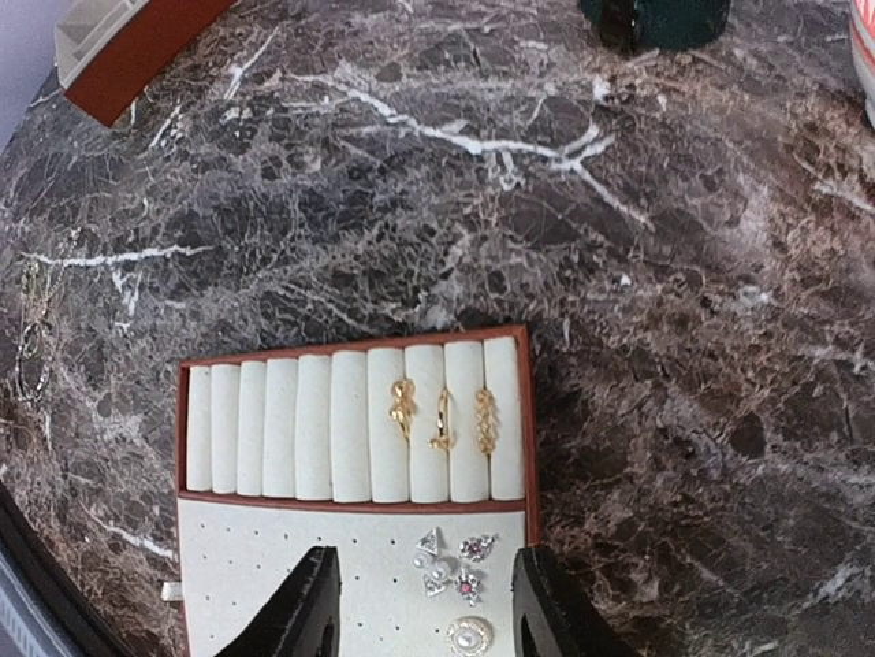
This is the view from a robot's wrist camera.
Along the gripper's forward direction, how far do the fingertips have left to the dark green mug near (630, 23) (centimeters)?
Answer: 13.5 centimeters ahead.
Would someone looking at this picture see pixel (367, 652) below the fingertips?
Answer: Yes.
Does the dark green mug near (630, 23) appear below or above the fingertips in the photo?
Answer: In the photo, the dark green mug near (630, 23) is above the fingertips.
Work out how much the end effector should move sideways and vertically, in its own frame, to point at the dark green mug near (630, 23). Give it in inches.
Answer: To center the dark green mug near (630, 23) on the tool axis, the gripper moves 3.4 inches right and 5.4 inches up.
